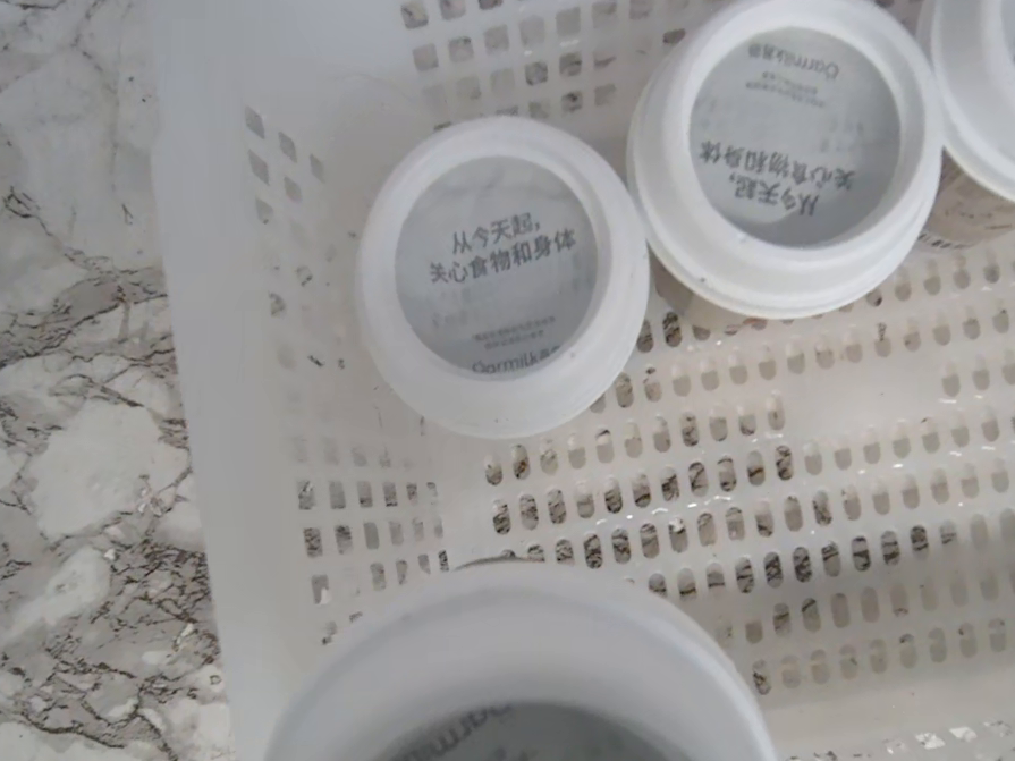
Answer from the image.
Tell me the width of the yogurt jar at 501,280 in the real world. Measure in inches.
Roughly 2.7 inches.
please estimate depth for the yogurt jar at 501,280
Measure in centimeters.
Roughly 18.0 centimeters.
